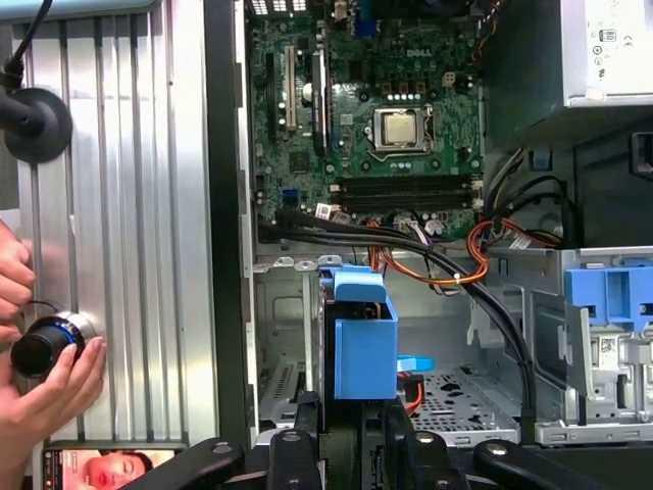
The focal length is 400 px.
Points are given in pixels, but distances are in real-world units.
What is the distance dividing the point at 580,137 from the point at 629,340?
19.7cm

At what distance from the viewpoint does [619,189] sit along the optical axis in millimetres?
369

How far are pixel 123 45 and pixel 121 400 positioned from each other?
1.320 feet

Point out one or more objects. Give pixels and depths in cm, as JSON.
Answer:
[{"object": "disk", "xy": [362, 338], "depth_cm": 12.6}]

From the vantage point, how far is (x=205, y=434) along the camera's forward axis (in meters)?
0.455

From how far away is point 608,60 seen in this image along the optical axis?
0.292 metres

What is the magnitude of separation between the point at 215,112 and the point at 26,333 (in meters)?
0.333

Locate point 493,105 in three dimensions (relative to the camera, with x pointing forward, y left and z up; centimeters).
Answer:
(42.2, -17.5, 15.2)

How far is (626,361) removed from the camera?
29.1cm

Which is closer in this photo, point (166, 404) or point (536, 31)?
point (536, 31)

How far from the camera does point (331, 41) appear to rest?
0.433 metres

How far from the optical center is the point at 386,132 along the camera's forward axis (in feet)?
1.404

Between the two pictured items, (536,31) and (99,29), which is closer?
(536,31)

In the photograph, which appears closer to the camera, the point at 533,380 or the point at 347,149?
the point at 533,380

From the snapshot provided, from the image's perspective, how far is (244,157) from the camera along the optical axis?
286 millimetres

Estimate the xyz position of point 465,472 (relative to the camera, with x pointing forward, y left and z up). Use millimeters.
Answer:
(105, -37, -59)

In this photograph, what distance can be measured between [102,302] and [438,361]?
1.263 feet

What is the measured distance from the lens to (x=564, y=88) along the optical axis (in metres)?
0.292
